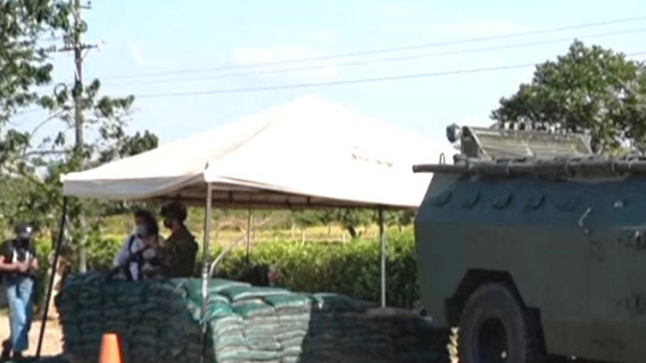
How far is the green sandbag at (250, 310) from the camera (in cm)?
1664.1
